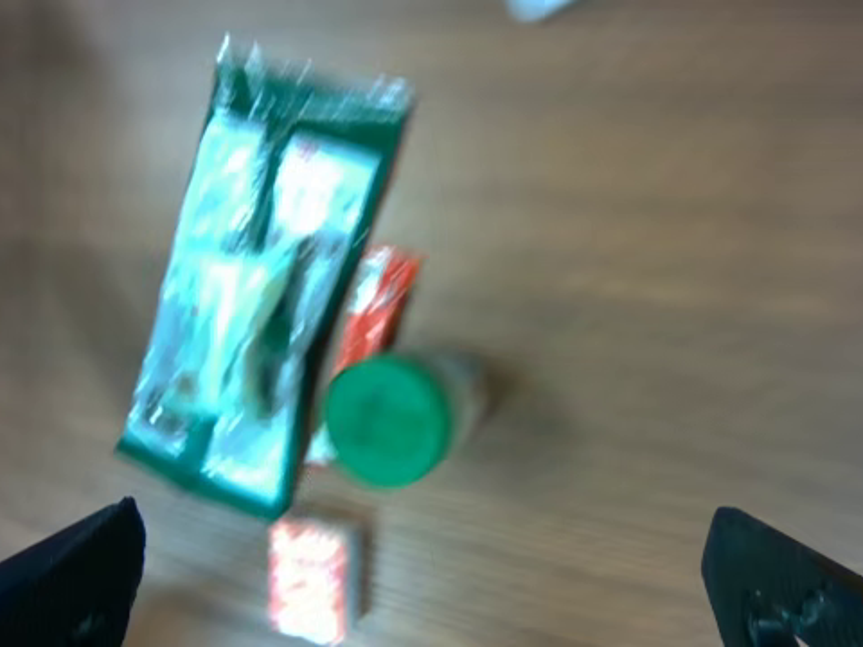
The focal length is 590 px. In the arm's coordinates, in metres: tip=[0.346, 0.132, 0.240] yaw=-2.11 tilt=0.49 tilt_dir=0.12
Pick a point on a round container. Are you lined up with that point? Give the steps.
Round container: at (407, 396)
Spot straight below the gripper: (563, 365)
Offset right in the image: about -0.065 m
Offset up in the image: about -0.008 m
Image right, in the arm's axes = (cos(yaw), sin(yaw)) = (cos(-2.11), sin(-2.11)) = (-0.513, -0.858)
Image up, in the arm's axes = (-sin(yaw), cos(yaw)) = (0.858, -0.513)
Move = offset right * image right + offset up * image up = -0.065 * (-0.513, -0.858) + (-0.008) * (0.858, -0.513) = (0.026, 0.060) m
New position = tip + move = (0.346, 0.132) + (0.026, 0.060) = (0.372, 0.192) m
Distance to move = sqrt(0.026^2 + 0.060^2) = 0.065 m
Lined up (within 0.02 m)? 0.065 >= 0.02, so no
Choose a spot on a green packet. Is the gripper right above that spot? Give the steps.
Green packet: at (299, 142)
Spot straight below the gripper: (563, 365)
Offset right in the image: about -0.164 m
Offset up in the image: about 0.135 m
Image right, in the arm's axes = (cos(yaw), sin(yaw)) = (cos(-2.11), sin(-2.11)) = (-0.513, -0.858)
Image up, in the arm's axes = (-sin(yaw), cos(yaw)) = (0.858, -0.513)
Move = offset right * image right + offset up * image up = -0.164 * (-0.513, -0.858) + 0.135 * (0.858, -0.513) = (0.200, 0.071) m
New position = tip + move = (0.346, 0.132) + (0.200, 0.071) = (0.546, 0.203) m
Distance to move = sqrt(0.200^2 + 0.071^2) = 0.212 m
Lined up (within 0.02 m)? 0.212 >= 0.02, so no
